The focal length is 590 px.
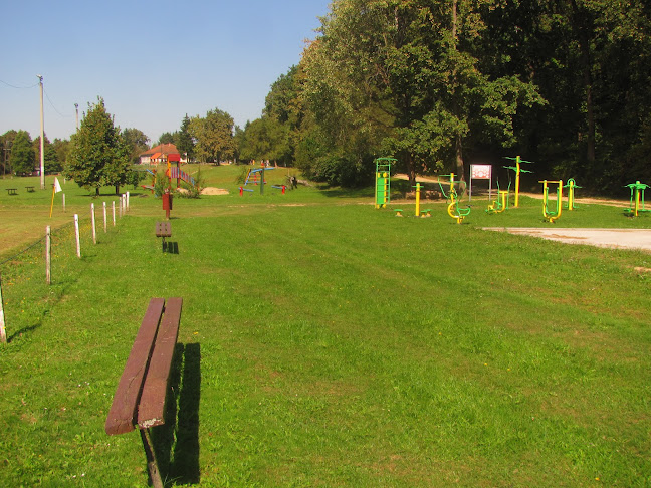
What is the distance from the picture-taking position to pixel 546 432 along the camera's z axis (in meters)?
4.54

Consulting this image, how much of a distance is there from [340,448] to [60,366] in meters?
3.19

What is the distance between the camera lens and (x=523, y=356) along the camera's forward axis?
622 cm

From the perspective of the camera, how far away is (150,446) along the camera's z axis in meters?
3.54

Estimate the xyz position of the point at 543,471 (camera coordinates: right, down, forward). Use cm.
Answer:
(149, 156, 401)

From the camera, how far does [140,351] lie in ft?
15.5

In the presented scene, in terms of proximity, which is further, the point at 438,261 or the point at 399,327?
the point at 438,261

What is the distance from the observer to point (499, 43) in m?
35.7

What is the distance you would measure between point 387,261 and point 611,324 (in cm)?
543

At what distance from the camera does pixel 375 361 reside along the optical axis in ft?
20.1

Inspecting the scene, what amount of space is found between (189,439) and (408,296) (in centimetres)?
532

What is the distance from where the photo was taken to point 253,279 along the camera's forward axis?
10.6 m

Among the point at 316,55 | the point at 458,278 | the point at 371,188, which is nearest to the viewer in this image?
the point at 458,278

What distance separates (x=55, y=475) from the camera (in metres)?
3.93

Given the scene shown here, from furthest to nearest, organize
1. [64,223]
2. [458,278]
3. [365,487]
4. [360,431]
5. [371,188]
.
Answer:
[371,188]
[64,223]
[458,278]
[360,431]
[365,487]

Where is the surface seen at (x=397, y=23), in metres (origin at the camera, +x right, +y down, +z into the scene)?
(4.15, -12.74, 33.81)

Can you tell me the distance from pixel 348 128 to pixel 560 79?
45.0 ft

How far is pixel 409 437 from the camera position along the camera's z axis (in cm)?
446

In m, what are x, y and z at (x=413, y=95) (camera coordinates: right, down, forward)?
(5.07, -8.55, 33.75)

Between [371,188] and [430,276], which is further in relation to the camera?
[371,188]

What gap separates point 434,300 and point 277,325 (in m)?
2.66

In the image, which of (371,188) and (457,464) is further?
(371,188)

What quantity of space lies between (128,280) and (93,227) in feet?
16.9
